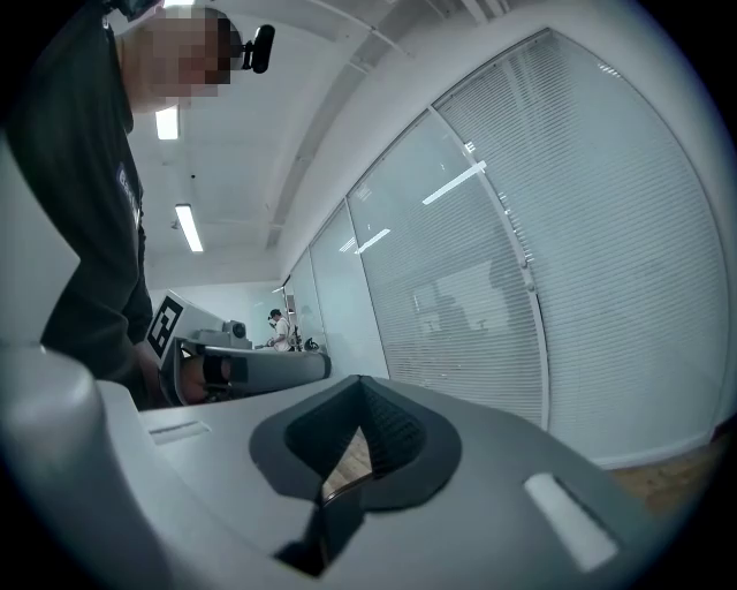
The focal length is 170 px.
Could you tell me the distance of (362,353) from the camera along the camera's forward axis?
1.790 metres

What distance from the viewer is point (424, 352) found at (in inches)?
46.63

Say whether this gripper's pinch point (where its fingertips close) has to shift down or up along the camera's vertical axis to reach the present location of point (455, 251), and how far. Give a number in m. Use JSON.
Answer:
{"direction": "up", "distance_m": 0.295}

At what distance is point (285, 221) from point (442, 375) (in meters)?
3.827

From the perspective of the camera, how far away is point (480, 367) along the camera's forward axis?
2.859ft

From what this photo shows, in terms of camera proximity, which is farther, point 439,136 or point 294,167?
point 294,167

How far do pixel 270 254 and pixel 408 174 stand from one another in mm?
4026

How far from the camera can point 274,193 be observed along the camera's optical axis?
2.633 metres

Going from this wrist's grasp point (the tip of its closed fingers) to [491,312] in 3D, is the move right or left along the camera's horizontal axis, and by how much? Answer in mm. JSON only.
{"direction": "right", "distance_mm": 687}

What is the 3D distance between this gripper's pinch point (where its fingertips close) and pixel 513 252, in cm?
98.3

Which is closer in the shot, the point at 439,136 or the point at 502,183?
the point at 502,183

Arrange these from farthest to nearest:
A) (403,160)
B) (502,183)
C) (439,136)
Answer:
1. (403,160)
2. (439,136)
3. (502,183)

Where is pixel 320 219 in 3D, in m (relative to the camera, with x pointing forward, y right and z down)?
(2.256, -0.620, -1.008)

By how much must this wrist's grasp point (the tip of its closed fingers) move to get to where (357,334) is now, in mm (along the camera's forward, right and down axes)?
(1728, -80, 401)

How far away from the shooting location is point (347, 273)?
1891 mm

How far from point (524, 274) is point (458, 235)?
417 millimetres

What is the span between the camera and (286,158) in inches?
81.96

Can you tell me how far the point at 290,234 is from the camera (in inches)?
126.27

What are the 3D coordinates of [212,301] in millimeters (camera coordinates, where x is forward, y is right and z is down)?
(3095, -3367, 194)

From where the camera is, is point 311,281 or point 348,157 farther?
point 311,281

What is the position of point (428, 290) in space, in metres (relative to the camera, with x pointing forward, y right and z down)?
(1.121, 0.423, -0.010)

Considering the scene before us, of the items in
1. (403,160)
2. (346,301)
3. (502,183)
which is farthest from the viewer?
(346,301)

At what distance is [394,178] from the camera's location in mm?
1236

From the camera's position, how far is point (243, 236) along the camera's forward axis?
334.8 cm

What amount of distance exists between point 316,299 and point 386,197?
1.800 m

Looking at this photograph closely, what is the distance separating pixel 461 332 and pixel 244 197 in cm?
363.5

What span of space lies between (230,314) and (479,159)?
4.573 meters
